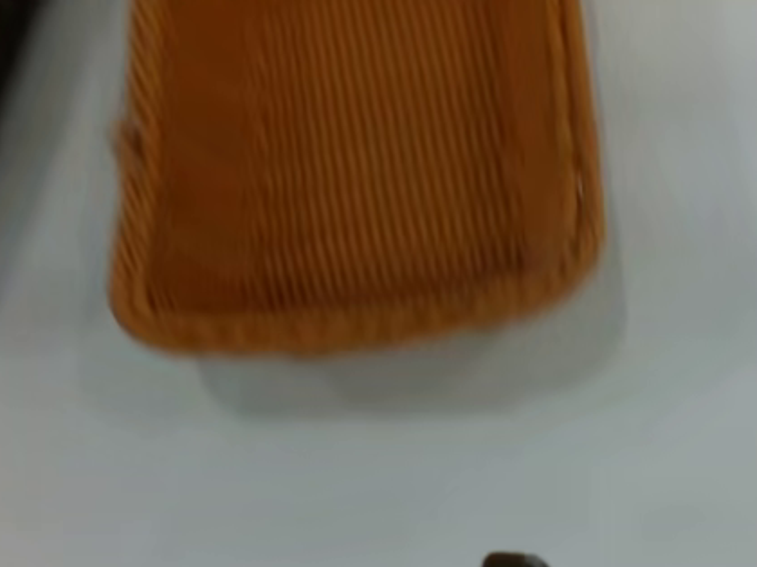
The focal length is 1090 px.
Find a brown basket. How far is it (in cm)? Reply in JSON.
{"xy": [363, 164], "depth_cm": 50.9}
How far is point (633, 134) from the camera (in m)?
0.493
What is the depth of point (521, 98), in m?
0.476
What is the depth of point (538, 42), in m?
0.445
